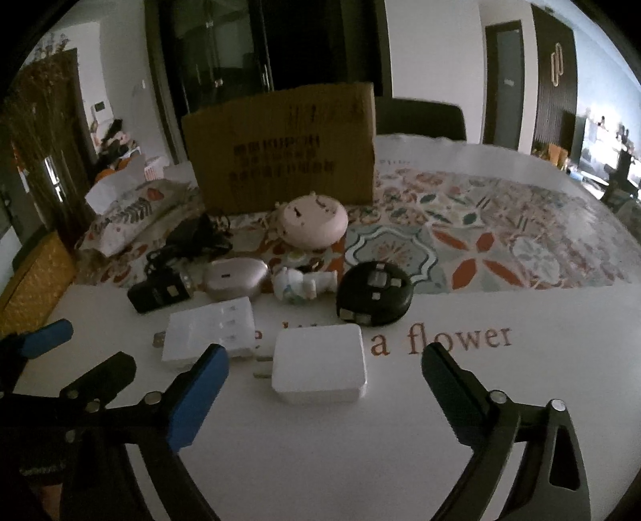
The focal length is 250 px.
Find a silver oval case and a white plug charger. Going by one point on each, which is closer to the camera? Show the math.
Silver oval case: pixel (236, 278), depth ≈ 18.6 cm
White plug charger: pixel (320, 367), depth ≈ 13.2 cm
Compare the depths: 13.2 < 18.6
Answer: white plug charger
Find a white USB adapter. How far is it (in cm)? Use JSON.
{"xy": [210, 334], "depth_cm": 16.1}
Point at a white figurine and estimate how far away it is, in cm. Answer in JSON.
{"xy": [303, 282], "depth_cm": 18.2}
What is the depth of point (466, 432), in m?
0.061
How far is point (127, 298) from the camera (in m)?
0.221
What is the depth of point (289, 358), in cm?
13.7
